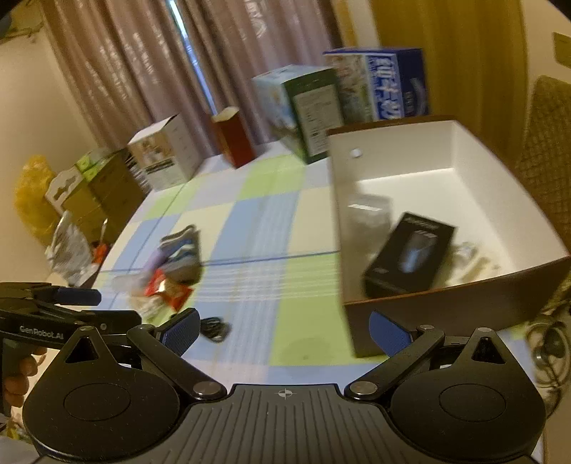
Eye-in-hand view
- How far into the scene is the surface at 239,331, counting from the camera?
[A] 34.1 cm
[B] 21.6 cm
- A
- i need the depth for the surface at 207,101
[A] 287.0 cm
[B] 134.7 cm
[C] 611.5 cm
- B
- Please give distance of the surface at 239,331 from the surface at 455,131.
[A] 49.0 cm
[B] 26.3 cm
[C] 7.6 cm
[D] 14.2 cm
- A
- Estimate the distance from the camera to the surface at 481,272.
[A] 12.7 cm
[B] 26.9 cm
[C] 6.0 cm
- B
